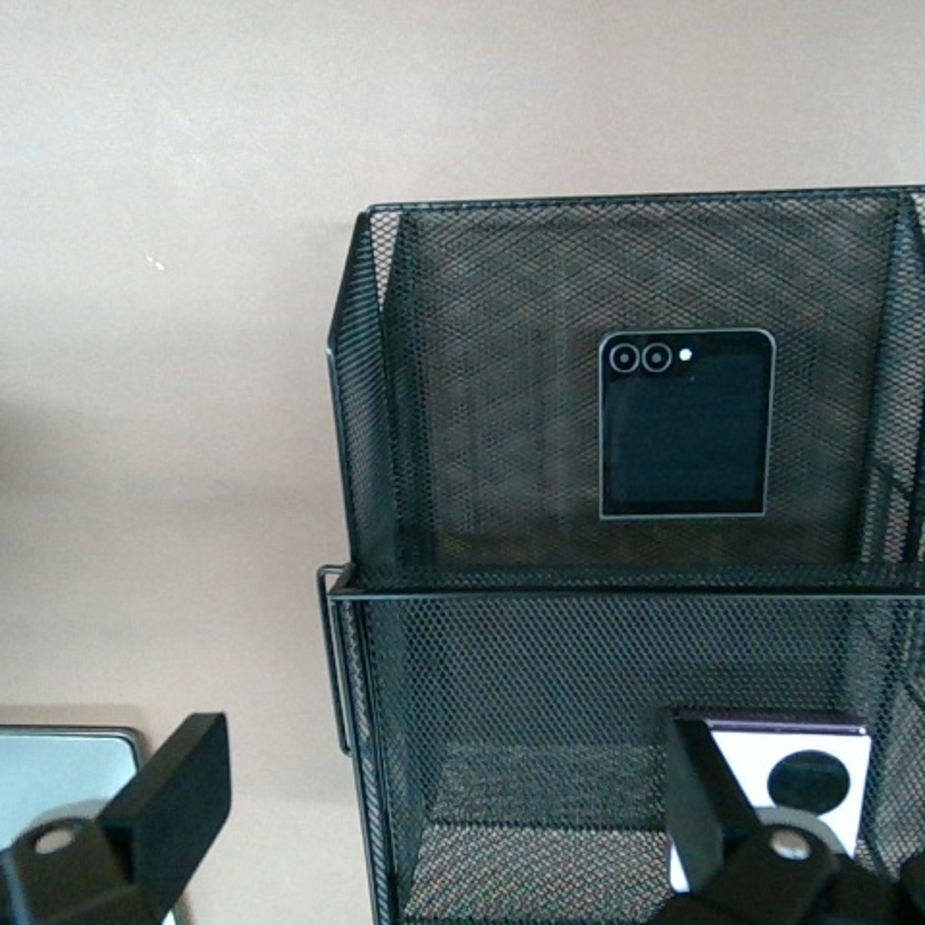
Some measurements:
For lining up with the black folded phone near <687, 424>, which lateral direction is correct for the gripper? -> right
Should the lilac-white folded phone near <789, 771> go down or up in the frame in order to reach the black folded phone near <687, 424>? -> up
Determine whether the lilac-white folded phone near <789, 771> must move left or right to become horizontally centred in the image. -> left
